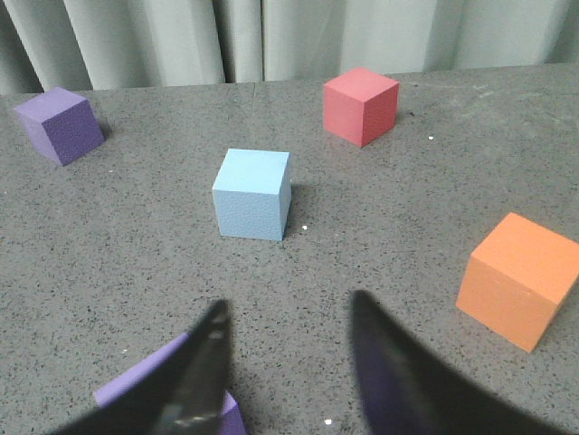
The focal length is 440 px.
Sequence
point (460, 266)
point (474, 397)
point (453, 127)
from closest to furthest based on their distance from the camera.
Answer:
point (474, 397), point (460, 266), point (453, 127)

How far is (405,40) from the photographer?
0.623 meters

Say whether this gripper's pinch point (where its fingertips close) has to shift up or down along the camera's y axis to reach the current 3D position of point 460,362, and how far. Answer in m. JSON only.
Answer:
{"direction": "down", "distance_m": 0.078}

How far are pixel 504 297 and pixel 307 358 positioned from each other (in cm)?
14.4

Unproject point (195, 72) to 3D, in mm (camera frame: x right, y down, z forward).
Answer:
(-131, -194, 644)

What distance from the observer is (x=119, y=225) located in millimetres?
444

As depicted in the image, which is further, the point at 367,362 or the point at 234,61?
the point at 234,61

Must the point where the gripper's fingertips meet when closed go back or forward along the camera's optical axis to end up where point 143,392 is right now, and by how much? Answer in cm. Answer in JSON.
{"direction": "back", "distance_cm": 4.3}

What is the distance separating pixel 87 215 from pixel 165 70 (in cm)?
29.6

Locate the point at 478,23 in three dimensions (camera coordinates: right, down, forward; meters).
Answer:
(0.269, -0.259, 0.633)

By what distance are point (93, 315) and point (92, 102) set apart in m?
0.369

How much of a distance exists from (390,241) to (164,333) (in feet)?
0.688

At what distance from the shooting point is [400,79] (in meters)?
0.628

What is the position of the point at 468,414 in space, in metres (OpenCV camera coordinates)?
(0.026, 0.029, 0.064)

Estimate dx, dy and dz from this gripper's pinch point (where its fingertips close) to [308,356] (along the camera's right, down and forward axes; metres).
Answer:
(0.013, 0.078, 0.213)

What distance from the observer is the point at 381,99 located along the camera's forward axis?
0.494 m

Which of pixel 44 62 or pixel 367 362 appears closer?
pixel 367 362

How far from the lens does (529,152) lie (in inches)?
19.33

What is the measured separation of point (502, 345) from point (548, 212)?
0.162 m

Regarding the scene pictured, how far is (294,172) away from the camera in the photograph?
0.490 meters

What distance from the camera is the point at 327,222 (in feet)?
1.413

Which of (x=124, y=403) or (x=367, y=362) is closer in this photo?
(x=124, y=403)

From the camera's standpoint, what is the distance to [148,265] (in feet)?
1.326

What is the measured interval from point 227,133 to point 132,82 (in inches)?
8.79

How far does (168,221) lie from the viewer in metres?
0.445

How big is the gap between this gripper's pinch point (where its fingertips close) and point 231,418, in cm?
16.0

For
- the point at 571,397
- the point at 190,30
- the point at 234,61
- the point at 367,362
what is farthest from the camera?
the point at 234,61
